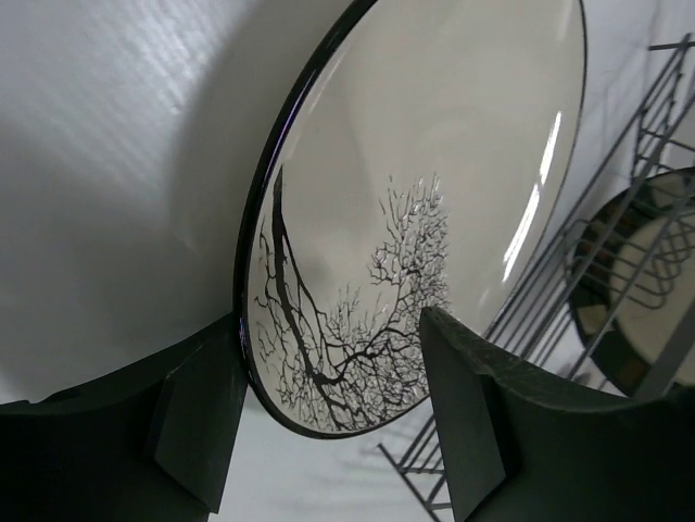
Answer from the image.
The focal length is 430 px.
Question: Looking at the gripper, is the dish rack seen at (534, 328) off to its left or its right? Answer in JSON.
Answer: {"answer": "right"}

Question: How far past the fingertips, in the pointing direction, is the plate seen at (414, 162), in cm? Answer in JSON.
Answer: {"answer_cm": 6.1}

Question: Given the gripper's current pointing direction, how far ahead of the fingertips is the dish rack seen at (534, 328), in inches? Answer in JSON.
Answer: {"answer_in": 5.3}

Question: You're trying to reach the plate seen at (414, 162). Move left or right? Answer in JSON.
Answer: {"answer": "right"}

